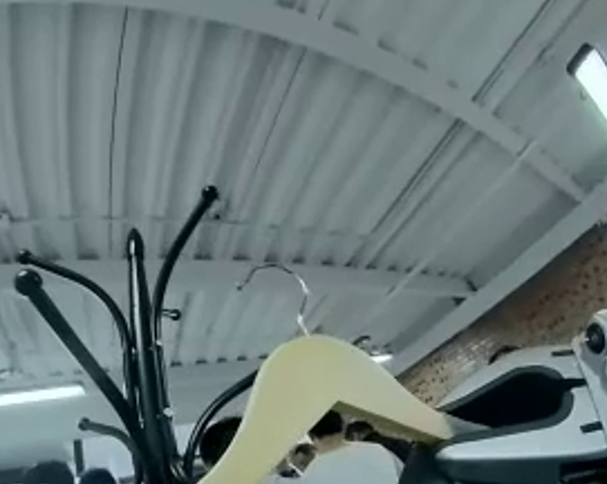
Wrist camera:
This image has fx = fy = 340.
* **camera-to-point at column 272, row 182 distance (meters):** 1.97
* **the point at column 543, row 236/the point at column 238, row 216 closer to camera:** point at column 238, row 216
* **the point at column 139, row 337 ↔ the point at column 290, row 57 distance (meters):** 1.50
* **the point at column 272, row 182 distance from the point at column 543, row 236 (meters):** 2.56
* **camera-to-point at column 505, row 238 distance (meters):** 3.11
